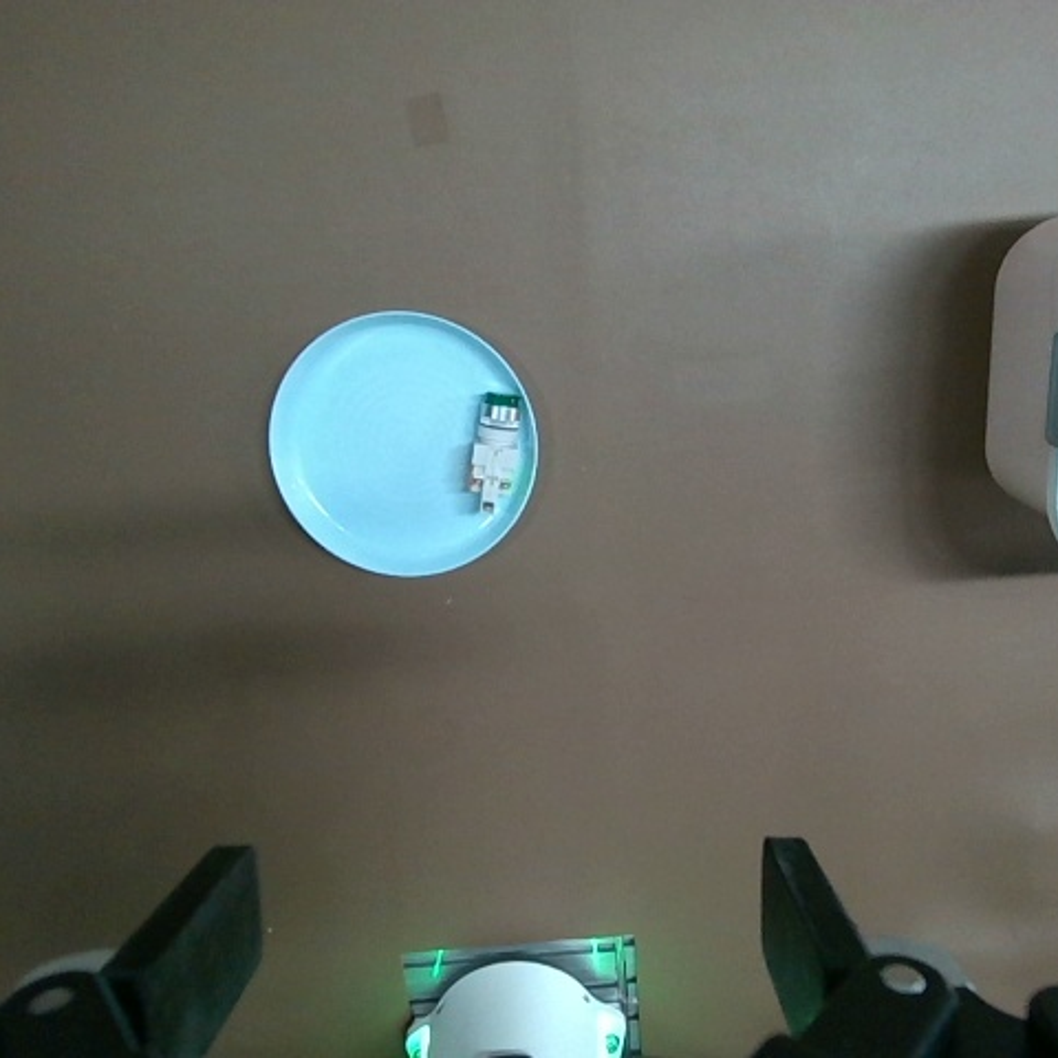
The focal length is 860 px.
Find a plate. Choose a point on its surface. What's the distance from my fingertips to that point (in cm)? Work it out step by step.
Where the fingertips would meet: at (515, 860), depth ~ 16.4 cm
Plate: at (373, 419), depth ~ 59.7 cm
Forward = object depth - fingertip depth = 59.7 - 16.4 = 43.3 cm
Right of the fingertips ~ -12.7 cm
Down from the fingertips ~ -14.5 cm
Straight-line distance = sqrt(forward**2 + right**2 + down**2) = sqrt(43.3**2 + (-12.7)**2 + (-14.5)**2) = 47.4 cm
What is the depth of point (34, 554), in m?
0.61
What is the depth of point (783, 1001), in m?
0.13
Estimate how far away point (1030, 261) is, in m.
0.53
